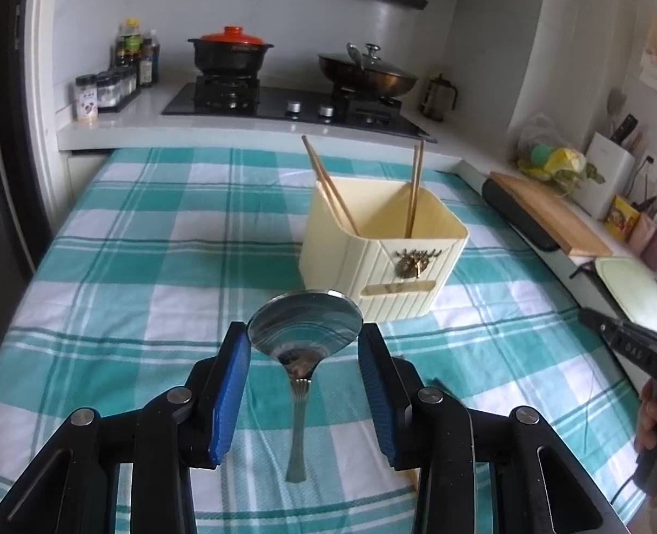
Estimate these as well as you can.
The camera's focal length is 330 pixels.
Question: Find the distance between the surface at (514, 210) and the camera.
Answer: 66.2 centimetres

Question: Is the surface at (322, 38) farther from the camera than the surface at (350, 513), or is it the other way around?
Answer: The surface at (322, 38)

Question: Depth reading at the surface at (276, 240)?
Answer: 47.8 centimetres

Question: How far is the surface at (319, 4) from me, looking through this camera?
Answer: 94.3 centimetres

Question: Please report the distance between the lens and the surface at (536, 206).
Answer: 63.5 centimetres

Question: how far away is the surface at (526, 29) from the camera in this shot
Answer: 72.4 centimetres

